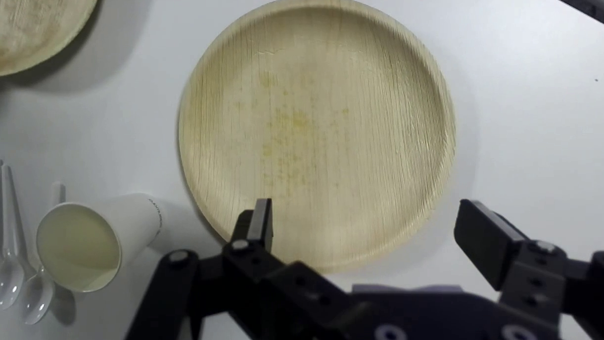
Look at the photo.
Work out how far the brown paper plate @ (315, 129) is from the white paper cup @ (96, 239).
212 millimeters
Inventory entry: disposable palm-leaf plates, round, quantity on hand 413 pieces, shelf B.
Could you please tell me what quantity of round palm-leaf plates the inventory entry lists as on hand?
The entry lists 413 pieces on hand.
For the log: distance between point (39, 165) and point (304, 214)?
286 millimeters
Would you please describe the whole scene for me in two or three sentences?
A round, light brown plate with some yellowish stains lies on a white surface, with part of a similar plate at the top left. A white cup lies on its side at the lower left, next to some clear plastic spoons. The dark jaws of a gripper reach in from the bottom of the view.
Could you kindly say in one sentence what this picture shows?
It shows a gripper's view of a white tabletop holding light brown plates, a white cup and clear plastic spoons.
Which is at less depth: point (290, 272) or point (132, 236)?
Point (290, 272)
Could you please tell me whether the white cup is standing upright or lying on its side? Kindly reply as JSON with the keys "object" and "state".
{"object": "white cup", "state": "lying on its side"}
